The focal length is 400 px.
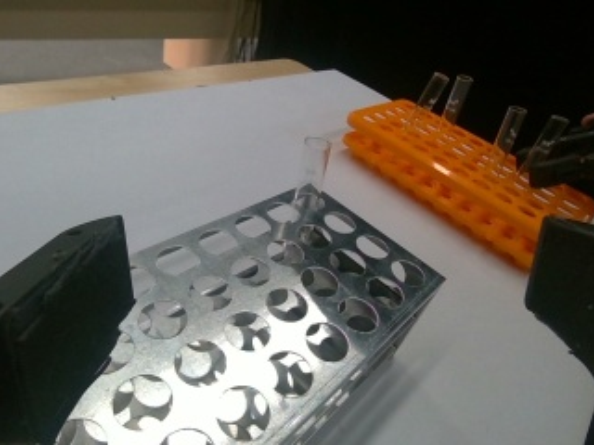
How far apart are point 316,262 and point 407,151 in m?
0.24

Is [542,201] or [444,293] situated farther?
[542,201]

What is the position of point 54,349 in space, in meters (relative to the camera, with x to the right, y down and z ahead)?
(-0.039, 0.020, 0.063)

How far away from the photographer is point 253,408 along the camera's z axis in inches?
5.49

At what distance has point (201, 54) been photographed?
1.94 m

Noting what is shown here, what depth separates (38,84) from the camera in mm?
456

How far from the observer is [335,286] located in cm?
19.4

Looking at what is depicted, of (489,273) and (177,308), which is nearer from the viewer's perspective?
(177,308)

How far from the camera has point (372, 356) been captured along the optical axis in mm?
174

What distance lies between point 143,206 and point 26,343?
271 millimetres

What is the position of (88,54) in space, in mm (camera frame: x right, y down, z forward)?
(-1094, -880, 2066)

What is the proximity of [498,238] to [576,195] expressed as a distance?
0.12 meters

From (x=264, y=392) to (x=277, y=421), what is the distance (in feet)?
0.04

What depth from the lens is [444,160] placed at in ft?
1.32

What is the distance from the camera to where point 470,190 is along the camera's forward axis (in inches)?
14.55

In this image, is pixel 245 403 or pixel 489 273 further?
pixel 489 273

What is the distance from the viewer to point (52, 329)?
6.3cm

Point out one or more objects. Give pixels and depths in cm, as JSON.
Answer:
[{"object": "metal rack", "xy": [264, 314], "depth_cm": 17.1}]
